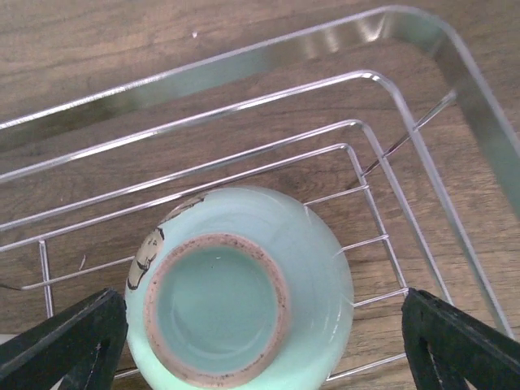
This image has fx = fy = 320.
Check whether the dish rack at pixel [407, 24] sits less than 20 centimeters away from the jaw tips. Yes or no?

yes

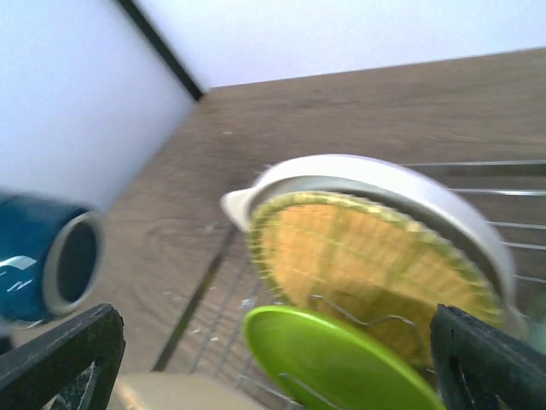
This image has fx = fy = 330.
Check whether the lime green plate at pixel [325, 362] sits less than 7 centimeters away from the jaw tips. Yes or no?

no

